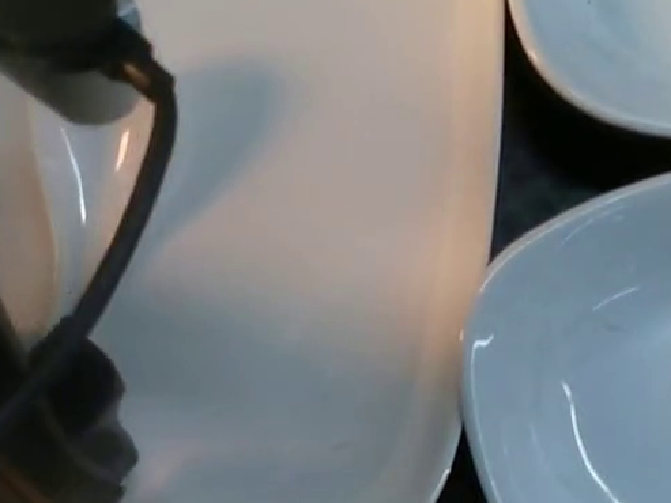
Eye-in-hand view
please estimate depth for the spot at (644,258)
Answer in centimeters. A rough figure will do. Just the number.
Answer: 34
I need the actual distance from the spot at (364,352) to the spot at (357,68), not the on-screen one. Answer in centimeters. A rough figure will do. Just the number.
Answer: 9
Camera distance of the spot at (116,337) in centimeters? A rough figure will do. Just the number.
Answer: 37
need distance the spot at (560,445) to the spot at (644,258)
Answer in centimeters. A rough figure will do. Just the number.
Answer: 6
